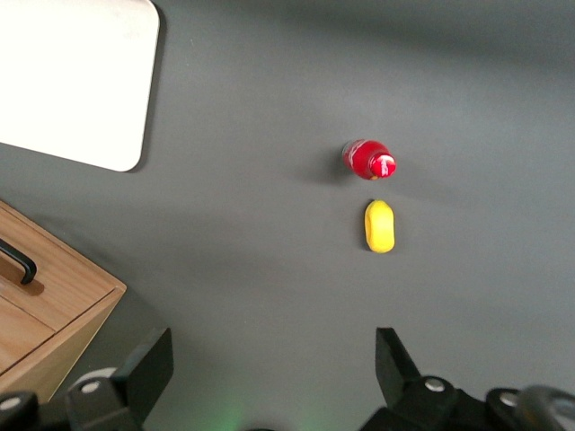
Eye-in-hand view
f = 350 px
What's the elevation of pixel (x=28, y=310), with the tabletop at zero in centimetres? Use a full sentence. Measured up from the tabletop, pixel (x=28, y=310) is at 16.0 cm.
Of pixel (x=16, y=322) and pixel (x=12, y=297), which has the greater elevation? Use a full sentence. The one that's higher is pixel (x=16, y=322).
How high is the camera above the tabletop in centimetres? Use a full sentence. The lens's height over the tabletop is 55.7 cm.
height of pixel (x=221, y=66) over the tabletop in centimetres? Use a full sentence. Measured up from the tabletop, pixel (x=221, y=66) is at 0.0 cm.
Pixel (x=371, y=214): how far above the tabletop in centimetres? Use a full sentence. Relative to the tabletop, the height of pixel (x=371, y=214) is 3.3 cm.
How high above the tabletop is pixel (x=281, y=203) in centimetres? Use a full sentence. Measured up from the tabletop, pixel (x=281, y=203) is at 0.0 cm.
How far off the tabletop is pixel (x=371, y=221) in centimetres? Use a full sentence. Relative to the tabletop, the height of pixel (x=371, y=221) is 3.6 cm.
